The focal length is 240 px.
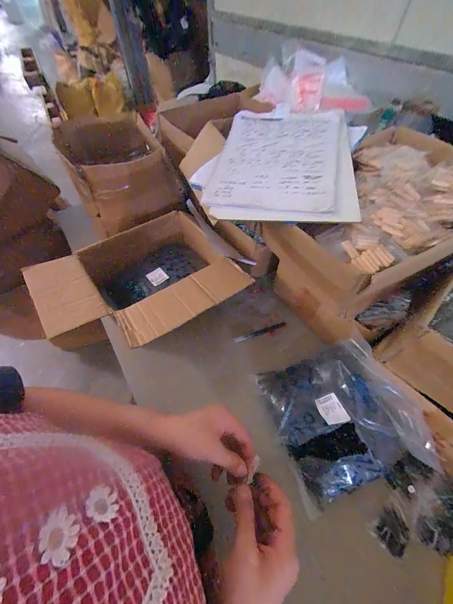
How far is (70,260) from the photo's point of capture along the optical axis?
0.523 metres

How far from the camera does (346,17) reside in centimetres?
64.3

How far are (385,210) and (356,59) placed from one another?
69.6 cm

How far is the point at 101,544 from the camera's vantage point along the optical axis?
0.176 m

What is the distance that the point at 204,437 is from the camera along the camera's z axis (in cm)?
31.4

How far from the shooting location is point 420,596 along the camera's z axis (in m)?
0.328

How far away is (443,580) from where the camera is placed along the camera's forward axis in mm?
326

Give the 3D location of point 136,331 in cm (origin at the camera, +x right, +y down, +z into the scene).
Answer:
(-15.2, 5.1, 40.5)

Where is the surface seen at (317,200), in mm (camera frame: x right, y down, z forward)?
(140, -156, 367)

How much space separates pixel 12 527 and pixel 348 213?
0.454 meters

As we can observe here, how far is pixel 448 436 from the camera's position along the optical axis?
0.356 meters

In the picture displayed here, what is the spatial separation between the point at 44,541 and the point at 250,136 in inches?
23.64

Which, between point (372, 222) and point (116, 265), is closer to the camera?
point (372, 222)

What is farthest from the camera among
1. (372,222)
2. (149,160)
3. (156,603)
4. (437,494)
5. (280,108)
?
(149,160)

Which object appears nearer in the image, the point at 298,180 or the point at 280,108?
the point at 298,180

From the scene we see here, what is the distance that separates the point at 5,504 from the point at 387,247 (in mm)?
463

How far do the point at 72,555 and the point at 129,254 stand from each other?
20.83 inches

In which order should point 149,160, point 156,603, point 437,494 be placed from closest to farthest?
point 156,603 < point 437,494 < point 149,160

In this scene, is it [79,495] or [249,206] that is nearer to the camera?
[79,495]

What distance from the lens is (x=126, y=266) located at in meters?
0.574

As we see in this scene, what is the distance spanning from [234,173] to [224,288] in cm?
20.7

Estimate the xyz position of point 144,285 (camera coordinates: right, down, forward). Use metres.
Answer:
(-0.200, -0.041, 0.583)

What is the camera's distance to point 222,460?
303 millimetres
